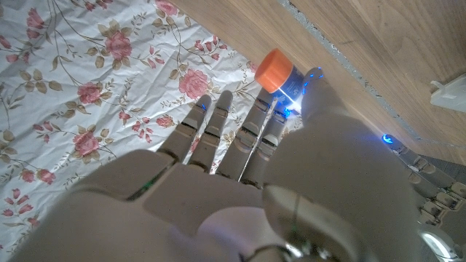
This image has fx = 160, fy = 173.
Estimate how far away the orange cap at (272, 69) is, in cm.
12.3
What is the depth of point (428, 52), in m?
0.225
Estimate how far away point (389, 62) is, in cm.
27.2
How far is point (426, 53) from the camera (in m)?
0.228
